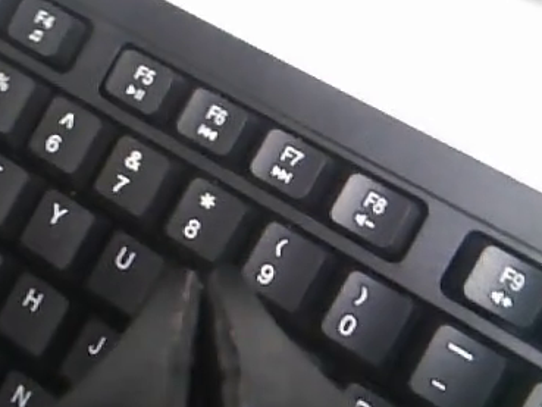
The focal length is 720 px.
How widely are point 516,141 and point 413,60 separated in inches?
1.18

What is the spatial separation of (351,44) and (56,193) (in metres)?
0.080

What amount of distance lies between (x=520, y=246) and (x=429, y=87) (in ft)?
0.150

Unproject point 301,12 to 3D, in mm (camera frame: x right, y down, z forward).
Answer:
(8, -48, 182)

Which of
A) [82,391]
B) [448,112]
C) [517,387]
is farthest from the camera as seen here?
[448,112]

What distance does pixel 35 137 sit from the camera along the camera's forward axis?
162 millimetres

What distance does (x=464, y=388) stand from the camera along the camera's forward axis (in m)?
0.147

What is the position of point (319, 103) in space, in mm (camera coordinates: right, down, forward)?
(10, -22, 158)

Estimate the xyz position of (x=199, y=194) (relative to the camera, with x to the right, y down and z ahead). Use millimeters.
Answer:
(-16, -2, 156)

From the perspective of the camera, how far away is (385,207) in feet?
0.496

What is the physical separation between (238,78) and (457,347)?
0.233 feet

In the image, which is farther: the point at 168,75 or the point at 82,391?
the point at 168,75

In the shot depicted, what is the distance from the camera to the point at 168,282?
109mm

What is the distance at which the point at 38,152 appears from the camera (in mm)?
162

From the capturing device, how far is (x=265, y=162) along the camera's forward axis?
6.10 inches

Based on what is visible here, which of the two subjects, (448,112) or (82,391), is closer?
(82,391)

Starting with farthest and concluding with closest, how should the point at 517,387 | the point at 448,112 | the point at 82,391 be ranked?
1. the point at 448,112
2. the point at 517,387
3. the point at 82,391

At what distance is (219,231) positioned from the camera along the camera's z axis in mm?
155

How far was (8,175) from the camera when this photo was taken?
163 millimetres

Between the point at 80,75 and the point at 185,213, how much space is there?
0.043 metres

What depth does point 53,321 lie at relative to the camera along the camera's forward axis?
0.522 feet

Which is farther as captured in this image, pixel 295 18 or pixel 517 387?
pixel 295 18

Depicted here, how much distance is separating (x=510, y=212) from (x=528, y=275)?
0.013m
